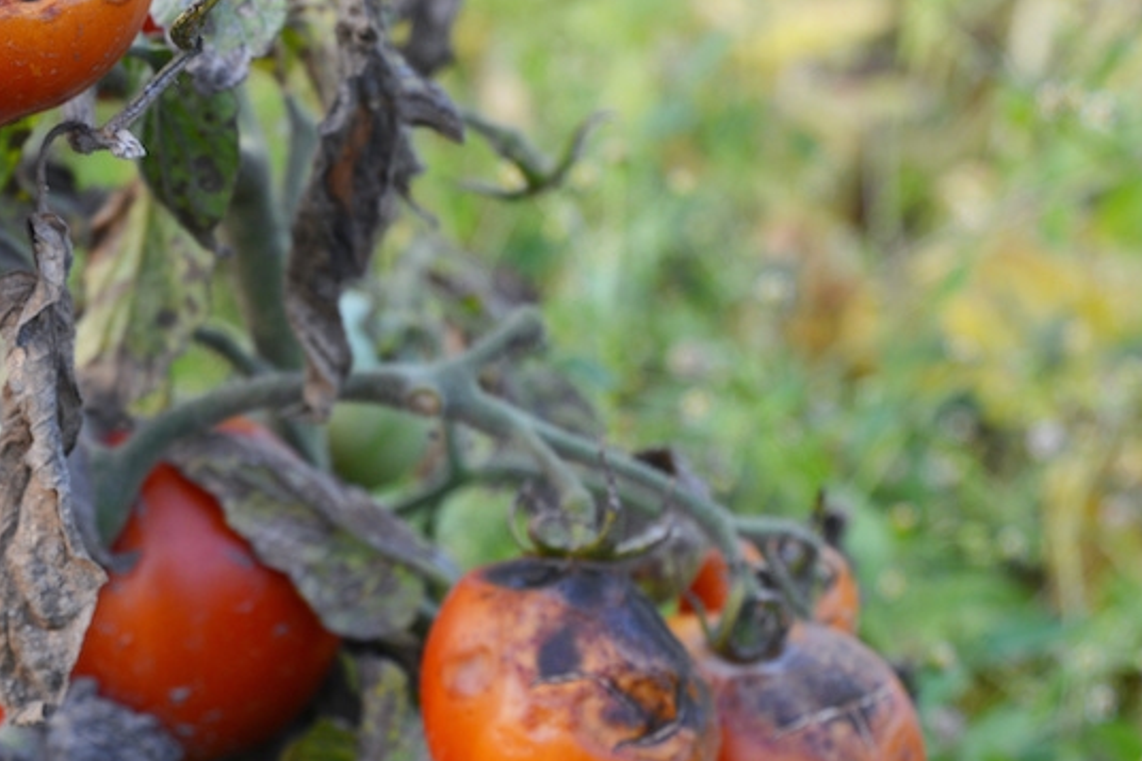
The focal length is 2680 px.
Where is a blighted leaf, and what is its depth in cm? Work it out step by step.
Position in the image: (35, 495)
Edges: (24, 719), (41, 214)
Size in the image = √((41 − 24)² + (719 − 214)²) = 505 px
Physical size ≈ 8.5 cm
Depth = focal length × physical size / size in the image = 2680 × 8.5 / 505 = 45.1 cm
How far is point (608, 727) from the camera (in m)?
0.488
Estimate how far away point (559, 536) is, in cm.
51.3
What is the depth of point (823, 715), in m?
0.522
